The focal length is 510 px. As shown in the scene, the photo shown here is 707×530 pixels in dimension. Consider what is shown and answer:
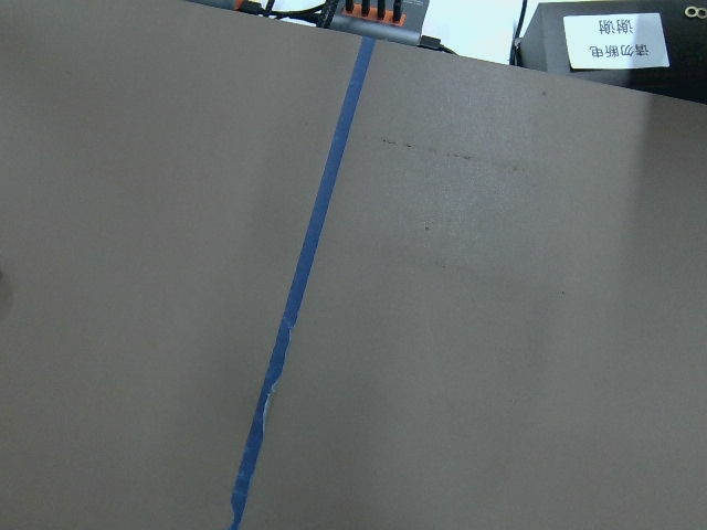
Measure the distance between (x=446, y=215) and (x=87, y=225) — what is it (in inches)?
10.08

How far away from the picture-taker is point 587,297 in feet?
1.13

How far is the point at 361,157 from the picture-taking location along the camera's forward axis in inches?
14.56

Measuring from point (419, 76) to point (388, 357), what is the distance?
20.8 cm

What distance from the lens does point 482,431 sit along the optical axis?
1.083 ft

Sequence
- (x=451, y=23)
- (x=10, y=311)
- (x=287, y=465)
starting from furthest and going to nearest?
(x=451, y=23) → (x=10, y=311) → (x=287, y=465)

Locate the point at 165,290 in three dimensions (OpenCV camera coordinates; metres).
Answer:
(-0.132, 0.019, 0.355)

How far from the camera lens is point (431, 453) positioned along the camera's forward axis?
12.93 inches

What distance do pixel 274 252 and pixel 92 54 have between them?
0.21m

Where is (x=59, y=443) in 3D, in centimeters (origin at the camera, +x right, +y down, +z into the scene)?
(-19.5, 11.9, 33.6)

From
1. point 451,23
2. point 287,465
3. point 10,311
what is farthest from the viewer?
point 451,23

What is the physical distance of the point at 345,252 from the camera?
356mm

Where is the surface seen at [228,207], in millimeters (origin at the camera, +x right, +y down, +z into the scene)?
(-91, -40, 365)

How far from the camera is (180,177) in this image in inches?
14.60

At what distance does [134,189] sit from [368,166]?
170mm

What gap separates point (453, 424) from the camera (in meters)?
0.33

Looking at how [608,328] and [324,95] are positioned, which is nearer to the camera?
[608,328]

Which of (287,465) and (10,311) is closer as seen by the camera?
(287,465)

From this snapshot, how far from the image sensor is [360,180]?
0.37 m

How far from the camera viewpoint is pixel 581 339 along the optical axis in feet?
1.11

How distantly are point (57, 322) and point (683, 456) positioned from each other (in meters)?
0.42

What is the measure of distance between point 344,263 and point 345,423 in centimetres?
10.7
